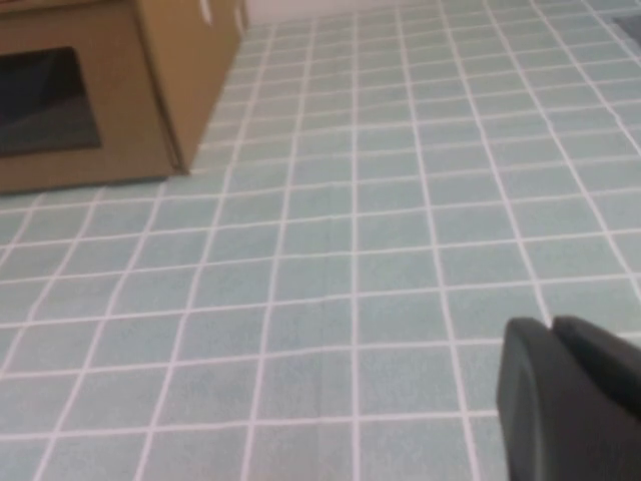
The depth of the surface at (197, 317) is 32.8 centimeters.
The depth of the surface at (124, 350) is 31.4 centimeters.
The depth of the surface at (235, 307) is 33.2 centimeters.
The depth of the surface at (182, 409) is 27.9 centimeters.
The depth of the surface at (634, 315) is 29.6 centimeters.
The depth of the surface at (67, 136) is 42.7 centimeters.
